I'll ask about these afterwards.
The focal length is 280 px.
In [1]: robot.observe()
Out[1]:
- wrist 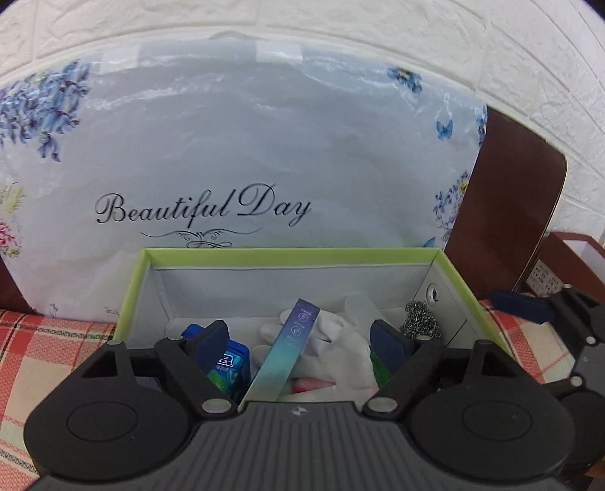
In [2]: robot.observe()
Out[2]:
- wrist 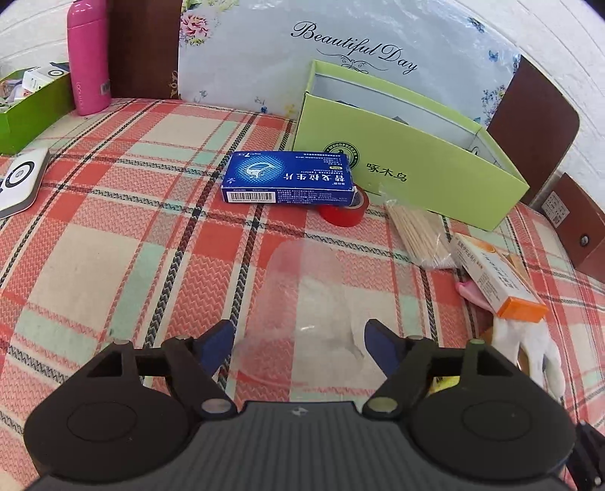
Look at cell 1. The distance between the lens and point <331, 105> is 171 mm.
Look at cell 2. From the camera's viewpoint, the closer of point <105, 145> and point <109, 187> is point <109, 187>.
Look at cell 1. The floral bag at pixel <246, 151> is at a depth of 181 mm.
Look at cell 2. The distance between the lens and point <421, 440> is 46 mm.
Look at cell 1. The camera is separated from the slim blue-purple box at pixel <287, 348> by 206 mm.
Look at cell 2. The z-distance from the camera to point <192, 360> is 82 mm.
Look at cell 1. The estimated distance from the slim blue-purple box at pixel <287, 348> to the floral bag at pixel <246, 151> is 146 mm.
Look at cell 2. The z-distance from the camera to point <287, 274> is 209 mm.
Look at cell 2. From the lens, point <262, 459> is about 43 mm away.
